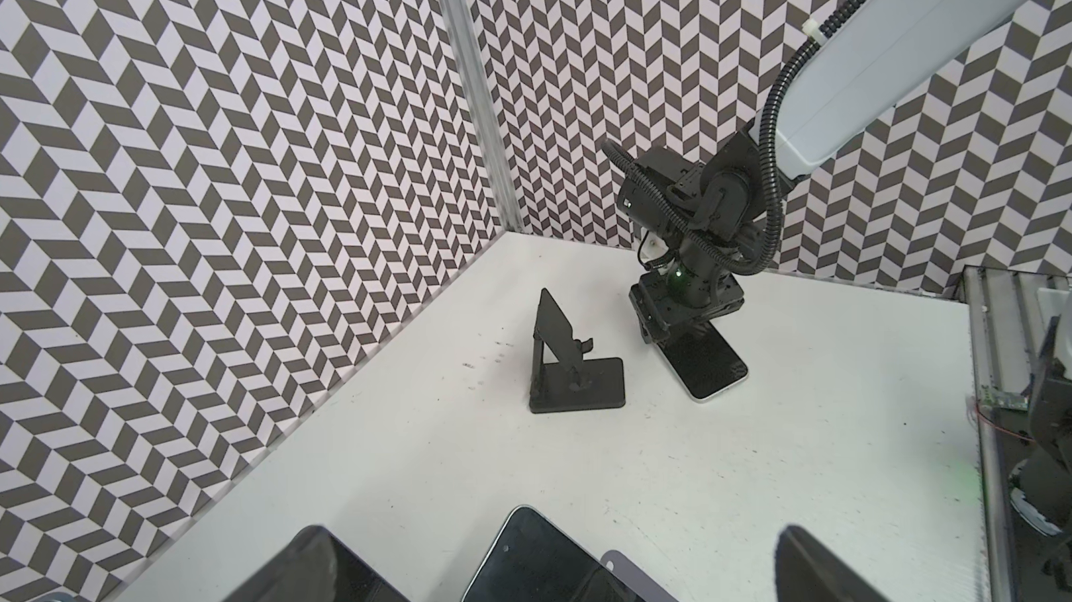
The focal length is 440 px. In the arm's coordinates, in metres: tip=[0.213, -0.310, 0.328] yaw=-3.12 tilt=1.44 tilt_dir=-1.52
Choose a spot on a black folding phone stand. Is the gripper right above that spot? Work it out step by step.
Black folding phone stand: pixel (573, 385)
Spot straight below the gripper: below the image
Gap right in the image ≈ -0.021 m
Gap up in the image ≈ 0.308 m
Image right, in the arm's axes = (cos(yaw), sin(yaw)) = (cos(-3.12), sin(-3.12)) = (-1.000, -0.022)
Image up, in the arm's axes = (-sin(yaw), cos(yaw)) = (0.022, -1.000)
Move = gap right × image right + gap up × image up = -0.021 × (-1.000, -0.022) + 0.308 × (0.022, -1.000) = (0.028, -0.308) m
Goal = tip + move = (0.213, -0.310) + (0.028, -0.308) = (0.241, -0.618) m
Distance to move = √(0.028² + (-0.308)²) = 0.309 m
Lined up (within 0.02 m)? 0.309 ≥ 0.02, so no
